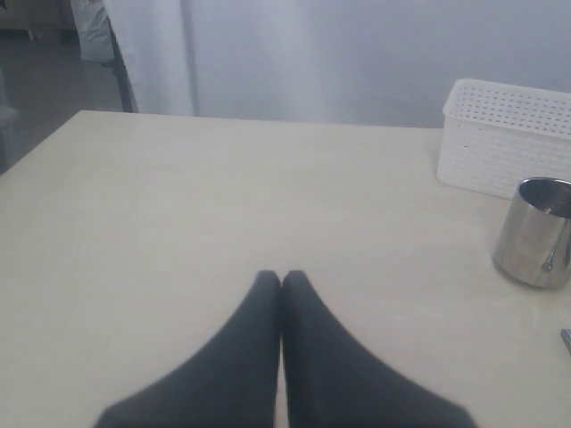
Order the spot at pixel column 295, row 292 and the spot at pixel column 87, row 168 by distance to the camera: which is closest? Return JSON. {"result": "spot at pixel column 295, row 292"}
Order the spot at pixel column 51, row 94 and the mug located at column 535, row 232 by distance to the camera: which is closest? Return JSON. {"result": "mug located at column 535, row 232"}
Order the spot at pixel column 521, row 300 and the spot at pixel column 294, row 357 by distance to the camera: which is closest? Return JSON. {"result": "spot at pixel column 294, row 357"}
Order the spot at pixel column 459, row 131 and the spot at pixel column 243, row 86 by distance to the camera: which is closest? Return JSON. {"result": "spot at pixel column 459, row 131"}
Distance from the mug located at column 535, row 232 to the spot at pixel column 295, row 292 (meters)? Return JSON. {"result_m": 0.344}
